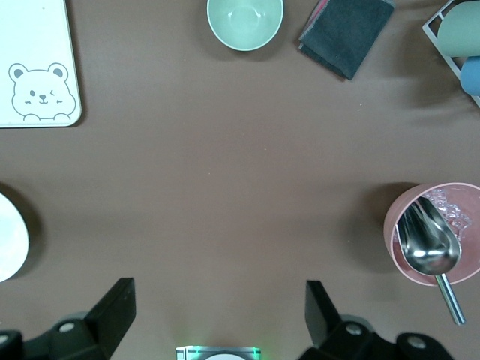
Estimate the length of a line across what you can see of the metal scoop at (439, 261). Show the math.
Real size ≈ 7.9 cm
Opposite edges: (423, 274), (460, 246)
Size in the image = sqrt((460 - 423)^2 + (274 - 246)^2) = 46 px
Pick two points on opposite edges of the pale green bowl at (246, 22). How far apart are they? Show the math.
Real size ≈ 11.4 cm
Opposite edges: (209, 25), (280, 25)
Size in the image = 280 - 209 = 71 px
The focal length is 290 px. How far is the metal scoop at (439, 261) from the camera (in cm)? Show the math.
Distance = focal length * real size / size in the image = 290 * 7.9 / 46 = 49.8 cm
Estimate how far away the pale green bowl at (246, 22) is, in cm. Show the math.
Distance = focal length * real size / size in the image = 290 * 11.4 / 71 = 46.6 cm
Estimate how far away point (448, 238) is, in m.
0.52
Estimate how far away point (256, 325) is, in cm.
64.8
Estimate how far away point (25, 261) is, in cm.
60.5
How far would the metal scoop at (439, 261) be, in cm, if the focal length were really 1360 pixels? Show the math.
Distance = focal length * real size / size in the image = 1360 * 7.9 / 46 = 233.6 cm
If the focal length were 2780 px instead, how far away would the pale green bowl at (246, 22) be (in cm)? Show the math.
Distance = focal length * real size / size in the image = 2780 * 11.4 / 71 = 446.4 cm
